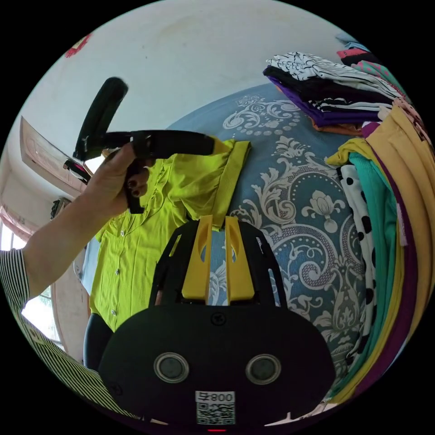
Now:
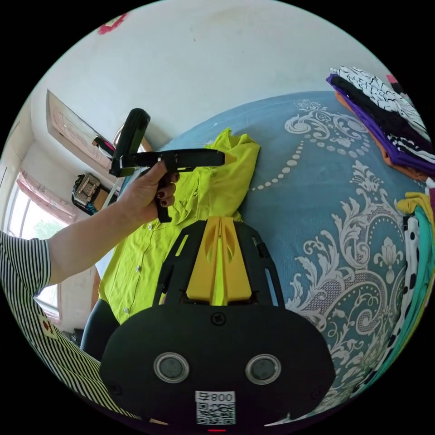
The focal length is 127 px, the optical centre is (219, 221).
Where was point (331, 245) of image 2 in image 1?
[252, 209]
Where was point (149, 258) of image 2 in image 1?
[124, 259]
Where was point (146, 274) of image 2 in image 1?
[124, 273]
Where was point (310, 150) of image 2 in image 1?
[239, 139]
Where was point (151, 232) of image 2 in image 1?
[124, 237]
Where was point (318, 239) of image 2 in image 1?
[241, 207]
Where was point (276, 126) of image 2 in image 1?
[215, 125]
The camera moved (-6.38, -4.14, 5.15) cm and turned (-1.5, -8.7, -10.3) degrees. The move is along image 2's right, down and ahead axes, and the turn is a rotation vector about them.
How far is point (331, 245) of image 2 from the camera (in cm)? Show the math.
In image 1: (252, 209)
Lens distortion: too large to triangulate
Estimated depth ≈ 12.4 cm
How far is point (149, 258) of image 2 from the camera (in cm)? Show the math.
In image 1: (124, 259)
Lens distortion: too large to triangulate
Estimated depth ≈ 30.2 cm
